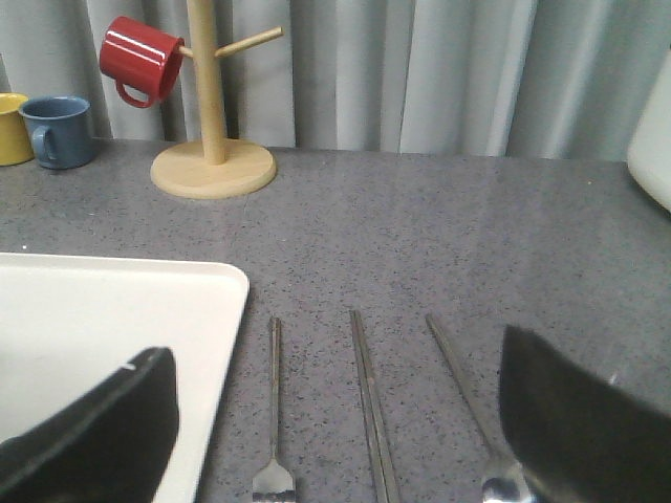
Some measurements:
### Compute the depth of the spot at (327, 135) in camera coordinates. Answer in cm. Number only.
72

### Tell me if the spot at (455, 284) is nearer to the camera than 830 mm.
yes

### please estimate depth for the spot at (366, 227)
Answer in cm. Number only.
54

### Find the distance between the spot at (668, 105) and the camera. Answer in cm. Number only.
56

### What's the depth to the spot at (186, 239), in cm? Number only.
51

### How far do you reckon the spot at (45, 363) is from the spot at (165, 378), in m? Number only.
0.32

